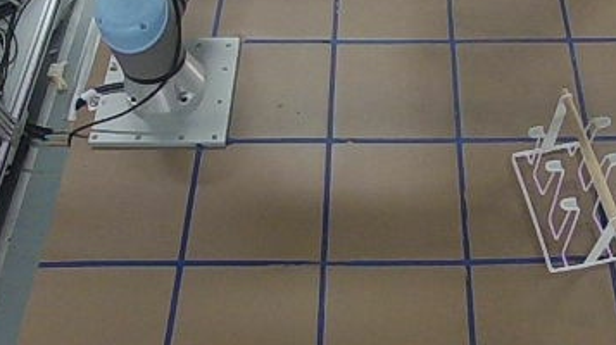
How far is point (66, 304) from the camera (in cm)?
103.0
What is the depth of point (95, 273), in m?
1.055
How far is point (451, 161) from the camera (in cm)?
115.6
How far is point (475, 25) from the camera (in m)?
1.316
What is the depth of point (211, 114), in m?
1.198
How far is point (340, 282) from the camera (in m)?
1.050
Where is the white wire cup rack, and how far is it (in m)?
(565, 180), 1.139 m
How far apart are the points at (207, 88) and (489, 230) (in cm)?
59.0
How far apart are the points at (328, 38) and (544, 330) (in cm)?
70.7
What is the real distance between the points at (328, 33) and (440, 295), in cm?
59.6
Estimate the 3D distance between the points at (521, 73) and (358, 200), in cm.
42.5
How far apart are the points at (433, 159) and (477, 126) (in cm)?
10.9
